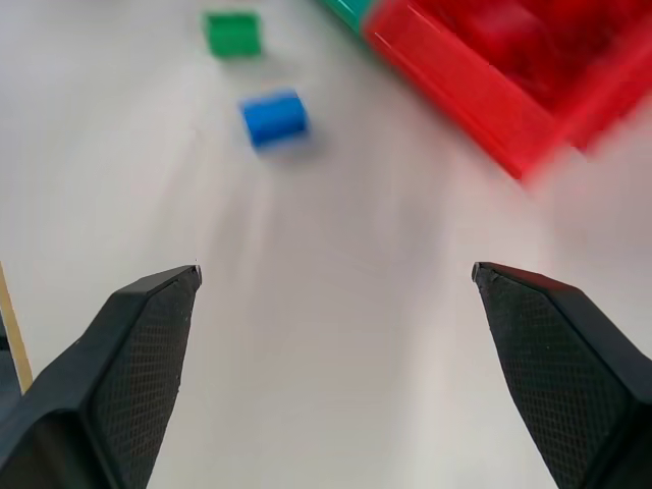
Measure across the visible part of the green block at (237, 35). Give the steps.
True span: about 3.2 cm
Edge pixels: (205, 35), (259, 35)
Span in the image = 259 - 205 = 54 px
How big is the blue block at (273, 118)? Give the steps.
True span: about 3.2 cm
Edge pixels: (247, 126), (304, 109)
Span in the image = sqrt((304 - 247)^2 + (126 - 109)^2) = 59 px
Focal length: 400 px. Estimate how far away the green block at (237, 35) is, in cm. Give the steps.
Distance from the camera = focal length * true span / span in the image = 400 * 3.2 / 54 = 23.7 cm
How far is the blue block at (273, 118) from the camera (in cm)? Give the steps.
Distance from the camera = focal length * true span / span in the image = 400 * 3.2 / 59 = 21.7 cm
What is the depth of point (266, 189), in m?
0.22
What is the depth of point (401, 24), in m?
0.21
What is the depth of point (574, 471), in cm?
6.5
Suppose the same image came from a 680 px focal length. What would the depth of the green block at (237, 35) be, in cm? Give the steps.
Distance from the camera = focal length * true span / span in the image = 680 * 3.2 / 54 = 40.3 cm
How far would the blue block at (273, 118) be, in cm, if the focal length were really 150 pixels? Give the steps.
Distance from the camera = focal length * true span / span in the image = 150 * 3.2 / 59 = 8.1 cm
